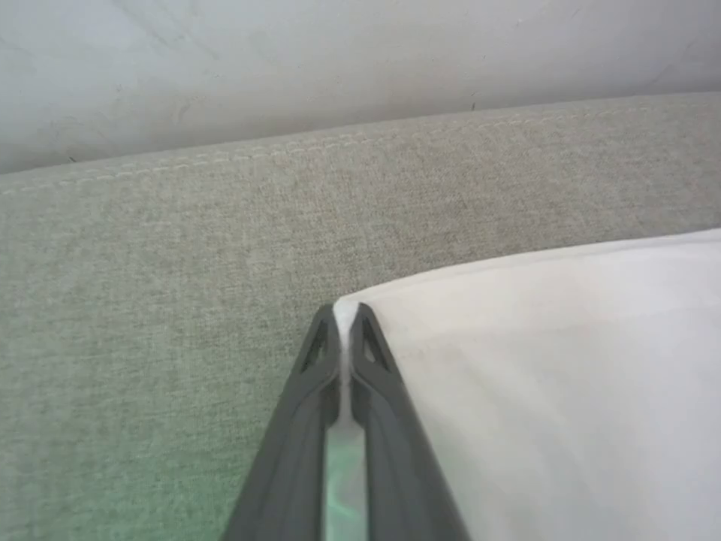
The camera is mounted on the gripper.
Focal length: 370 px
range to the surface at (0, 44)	14.8 centimeters.
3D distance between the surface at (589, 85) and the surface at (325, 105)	18.1 centimeters.
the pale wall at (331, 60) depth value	19.1 centimeters.
